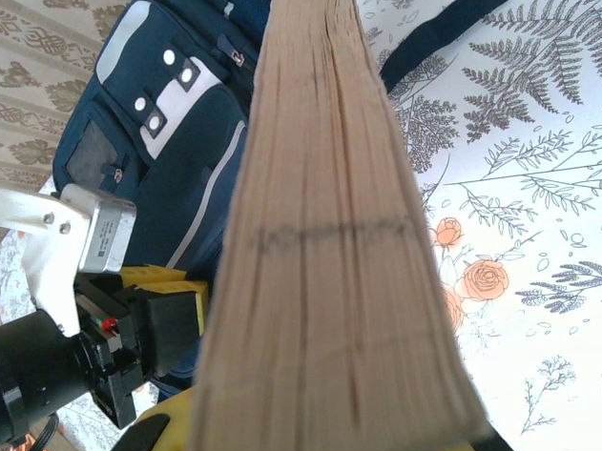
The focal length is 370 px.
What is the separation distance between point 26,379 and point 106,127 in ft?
1.046

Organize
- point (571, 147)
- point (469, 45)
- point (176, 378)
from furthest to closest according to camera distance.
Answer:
point (176, 378) → point (469, 45) → point (571, 147)

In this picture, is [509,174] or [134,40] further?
[134,40]

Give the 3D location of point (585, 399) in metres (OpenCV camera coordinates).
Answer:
(0.161, 0.099, 0.208)

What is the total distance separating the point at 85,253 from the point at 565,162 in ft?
0.914

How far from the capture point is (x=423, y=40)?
10.65 inches

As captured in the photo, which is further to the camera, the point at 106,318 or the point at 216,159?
the point at 216,159

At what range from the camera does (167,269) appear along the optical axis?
290 millimetres

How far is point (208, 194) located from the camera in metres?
0.301

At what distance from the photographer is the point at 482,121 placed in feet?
0.825

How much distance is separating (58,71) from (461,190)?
1.798 feet

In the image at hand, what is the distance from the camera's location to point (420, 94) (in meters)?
0.277

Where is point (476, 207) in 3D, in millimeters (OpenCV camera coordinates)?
(118, -12, 249)

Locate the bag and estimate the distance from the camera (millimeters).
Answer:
(156, 112), 379 millimeters

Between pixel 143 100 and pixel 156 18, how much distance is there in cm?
9.0

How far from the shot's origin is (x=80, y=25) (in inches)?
18.47

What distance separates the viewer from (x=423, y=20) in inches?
10.97

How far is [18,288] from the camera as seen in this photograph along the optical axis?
0.667 meters
